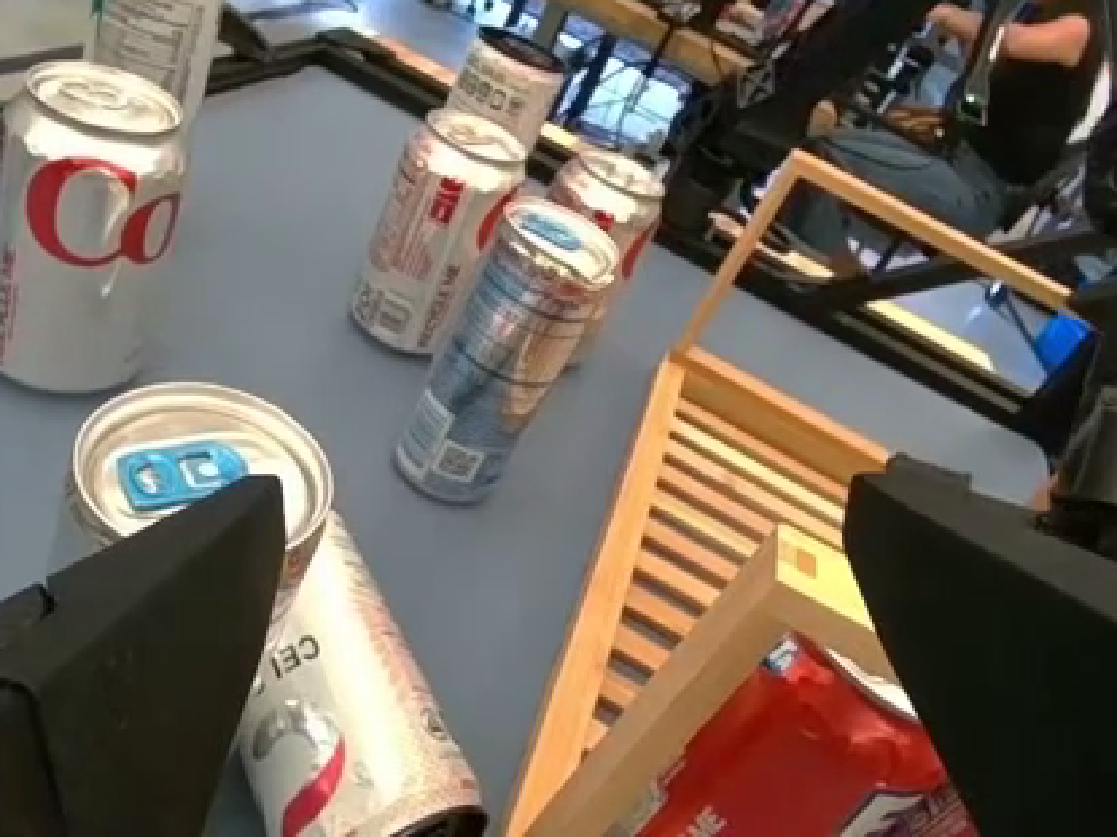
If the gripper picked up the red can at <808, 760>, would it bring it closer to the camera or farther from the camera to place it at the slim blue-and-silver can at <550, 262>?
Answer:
farther
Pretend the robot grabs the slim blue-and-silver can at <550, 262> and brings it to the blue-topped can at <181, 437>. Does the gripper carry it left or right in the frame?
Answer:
left
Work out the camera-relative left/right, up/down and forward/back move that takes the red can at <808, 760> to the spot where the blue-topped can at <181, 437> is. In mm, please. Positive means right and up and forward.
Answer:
[-150, 90, -46]
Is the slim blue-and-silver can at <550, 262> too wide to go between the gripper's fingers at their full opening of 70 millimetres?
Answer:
No
